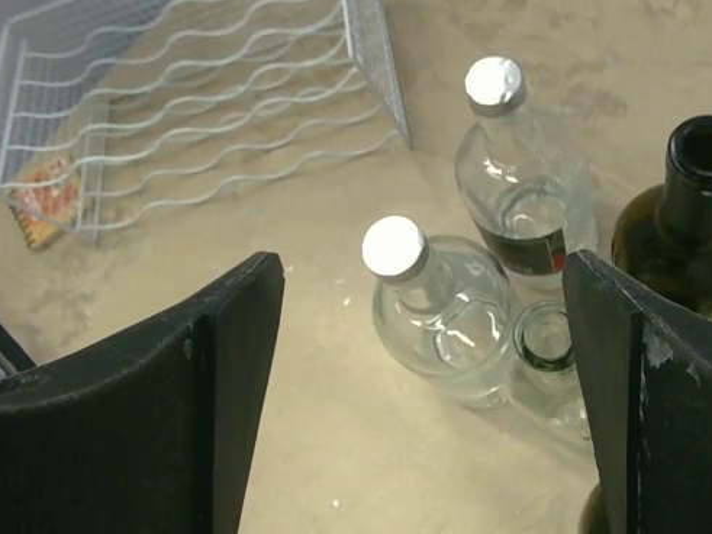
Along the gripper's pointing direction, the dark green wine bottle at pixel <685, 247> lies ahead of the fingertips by eighty-three millimetres.
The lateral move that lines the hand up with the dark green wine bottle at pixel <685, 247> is one hundred twenty-one millimetres right.
